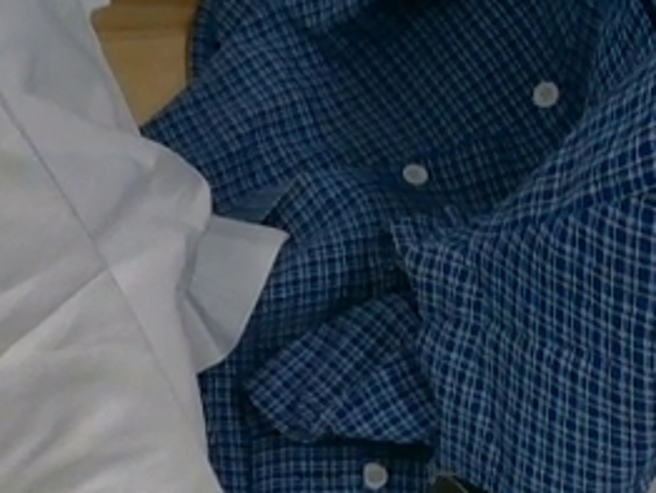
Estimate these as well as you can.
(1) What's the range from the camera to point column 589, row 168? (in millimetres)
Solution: about 298 millimetres
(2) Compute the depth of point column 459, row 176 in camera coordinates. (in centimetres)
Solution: about 53.1 centimetres
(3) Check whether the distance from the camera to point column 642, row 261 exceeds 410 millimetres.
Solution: no
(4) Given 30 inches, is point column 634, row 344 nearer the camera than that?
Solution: yes
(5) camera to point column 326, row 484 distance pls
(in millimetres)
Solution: about 449 millimetres
